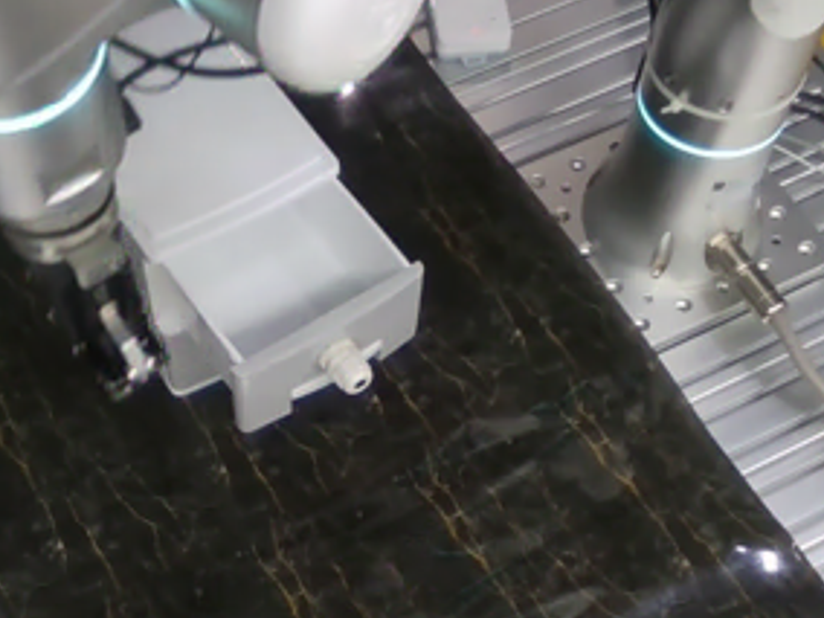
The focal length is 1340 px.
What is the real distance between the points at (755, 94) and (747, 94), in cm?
0.7
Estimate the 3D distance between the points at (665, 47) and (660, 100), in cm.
4.6
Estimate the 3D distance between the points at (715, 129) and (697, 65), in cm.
6.1
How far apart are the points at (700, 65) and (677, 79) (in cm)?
3.0
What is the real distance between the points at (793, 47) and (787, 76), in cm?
3.3
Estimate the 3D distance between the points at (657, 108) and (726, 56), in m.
0.10
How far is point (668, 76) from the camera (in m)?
1.04
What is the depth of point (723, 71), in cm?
100.2
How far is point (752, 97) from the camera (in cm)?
102.0
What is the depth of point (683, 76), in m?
1.03
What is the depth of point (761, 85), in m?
1.01
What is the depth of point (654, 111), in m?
1.08
